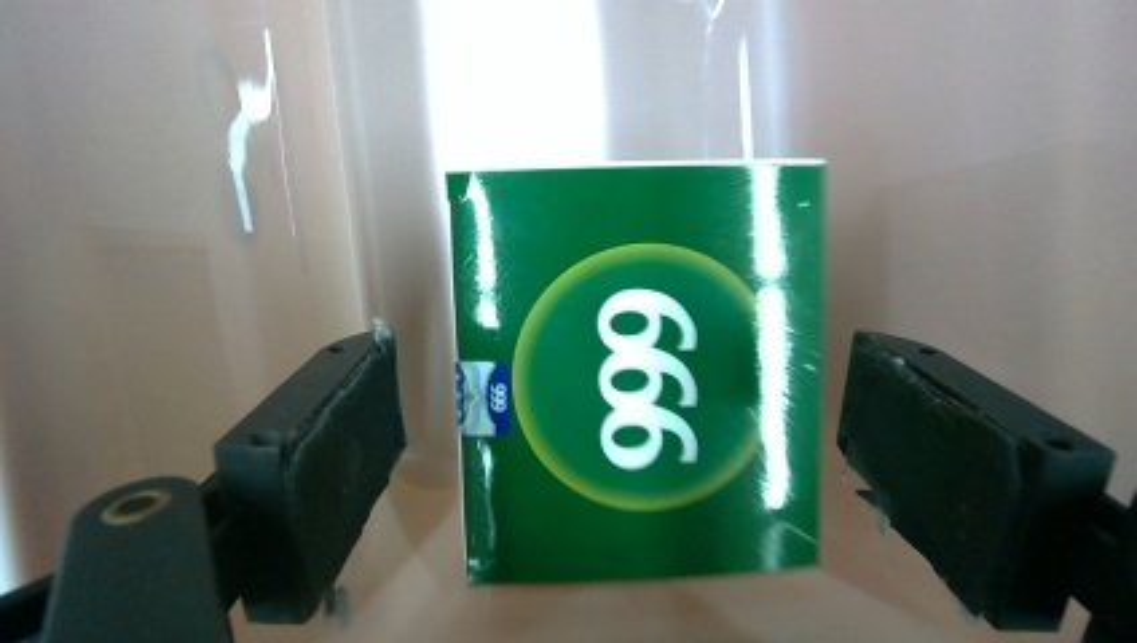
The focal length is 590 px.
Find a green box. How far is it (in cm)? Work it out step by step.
Position in the image: (642, 271)
Endpoints: (634, 166), (651, 576)
Apparent size = √((651 − 634)² + (576 − 166)²) = 410 px
True size ≈ 8.6 cm
Distance = focal length × true size / apparent size = 590 × 8.6 / 410 = 12.4 cm
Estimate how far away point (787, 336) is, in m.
0.121
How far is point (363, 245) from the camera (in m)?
0.187
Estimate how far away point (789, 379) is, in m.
0.112
